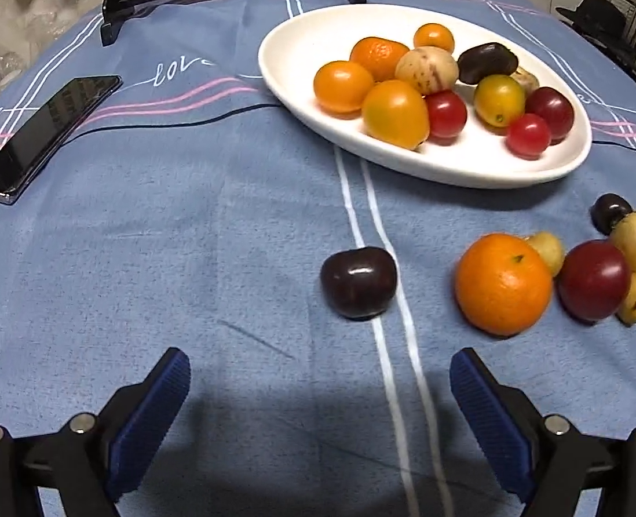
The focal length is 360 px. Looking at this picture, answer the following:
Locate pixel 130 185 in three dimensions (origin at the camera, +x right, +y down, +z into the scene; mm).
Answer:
(-112, -43, 189)

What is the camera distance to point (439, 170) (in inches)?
6.22

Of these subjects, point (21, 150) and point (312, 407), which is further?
point (21, 150)

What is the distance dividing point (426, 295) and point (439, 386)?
0.042 m

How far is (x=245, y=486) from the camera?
109mm

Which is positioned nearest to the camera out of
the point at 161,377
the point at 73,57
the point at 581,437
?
the point at 581,437

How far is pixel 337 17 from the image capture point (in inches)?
10.85

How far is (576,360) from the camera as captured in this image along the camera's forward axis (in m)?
0.134

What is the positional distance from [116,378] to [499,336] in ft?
0.555

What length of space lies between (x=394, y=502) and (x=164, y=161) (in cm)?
21.4

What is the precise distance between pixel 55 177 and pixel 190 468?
210 mm

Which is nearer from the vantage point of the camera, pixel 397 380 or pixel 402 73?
pixel 397 380

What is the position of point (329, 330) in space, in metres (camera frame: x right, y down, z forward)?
(0.005, 0.030, 0.146)

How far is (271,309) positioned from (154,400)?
2.90 inches

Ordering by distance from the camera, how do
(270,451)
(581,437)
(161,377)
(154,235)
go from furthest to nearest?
(154,235), (270,451), (161,377), (581,437)

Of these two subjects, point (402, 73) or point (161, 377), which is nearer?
point (161, 377)

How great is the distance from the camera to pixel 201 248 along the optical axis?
166mm

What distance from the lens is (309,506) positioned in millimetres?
106

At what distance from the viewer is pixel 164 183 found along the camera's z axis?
0.190m

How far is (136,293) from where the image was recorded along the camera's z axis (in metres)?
0.151

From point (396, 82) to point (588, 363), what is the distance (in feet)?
0.601

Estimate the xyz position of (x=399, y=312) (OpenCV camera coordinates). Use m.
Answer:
(0.035, 0.023, 0.151)

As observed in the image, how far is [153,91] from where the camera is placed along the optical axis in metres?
0.247
